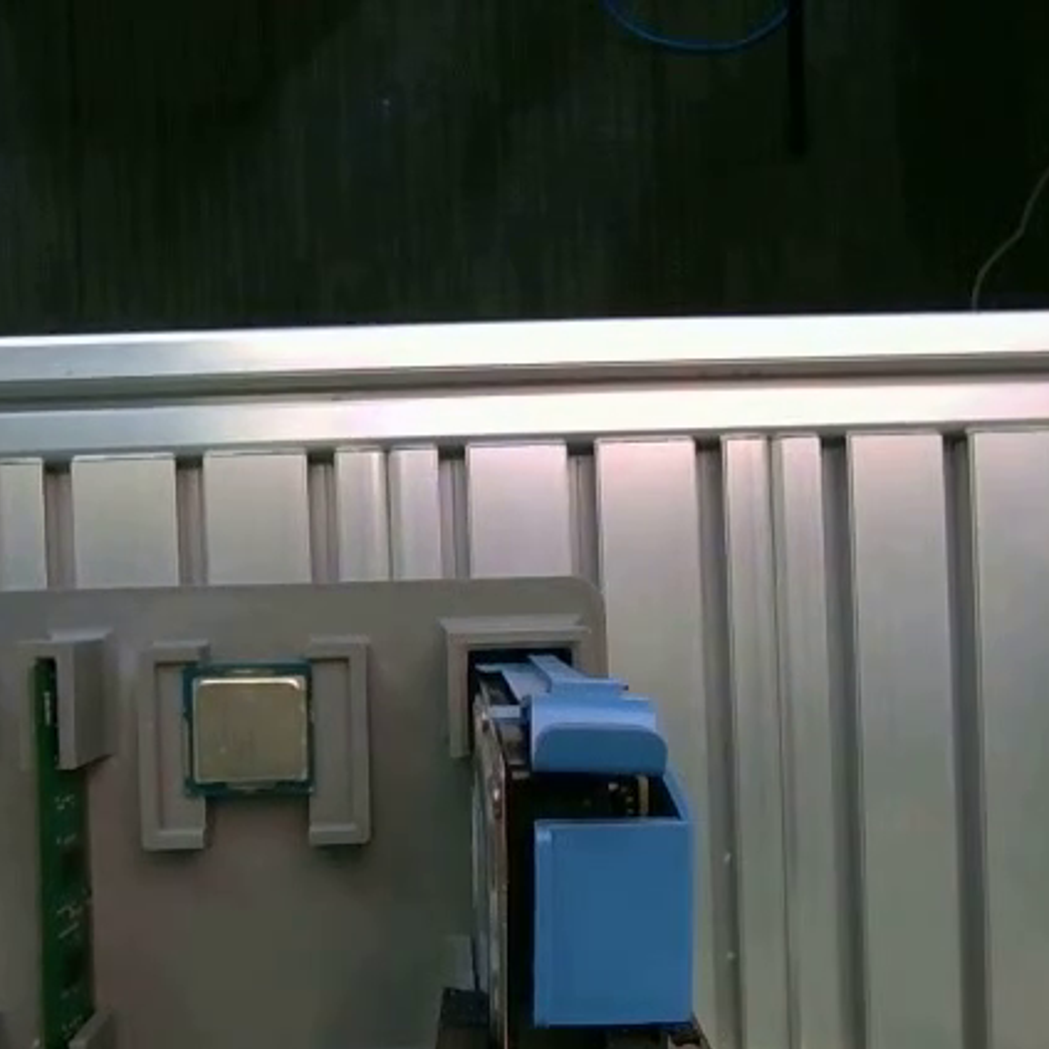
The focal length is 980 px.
Operator: Teleop here, how wide is the processor chip so I can set the jaws? I need it in cm. Reply in plain English.
Robot: The estimated width of the processor chip is 3.4 cm.
Operator: Guess how far the processor chip is from the lens. I need it in cm. Reply in plain English.
Robot: The z-distance from the camera to the processor chip is 27.4 cm.
